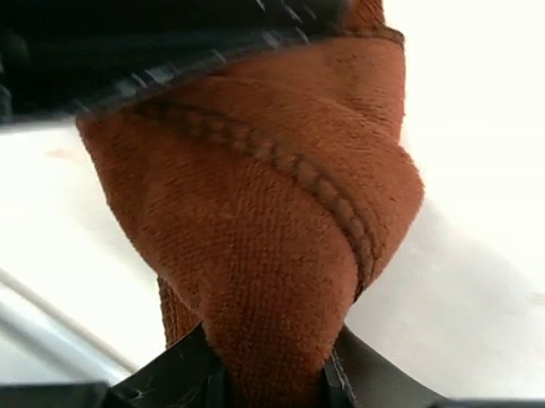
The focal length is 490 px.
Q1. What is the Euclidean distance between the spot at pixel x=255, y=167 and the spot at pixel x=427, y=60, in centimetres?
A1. I get 7.7 centimetres.

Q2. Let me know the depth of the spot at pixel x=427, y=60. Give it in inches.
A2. The camera is 5.7 inches from the spot at pixel x=427, y=60.

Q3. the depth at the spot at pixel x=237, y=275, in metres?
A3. It's 0.090 metres away.

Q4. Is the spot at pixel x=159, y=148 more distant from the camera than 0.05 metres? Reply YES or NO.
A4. YES

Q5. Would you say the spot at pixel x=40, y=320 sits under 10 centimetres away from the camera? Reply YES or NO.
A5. NO

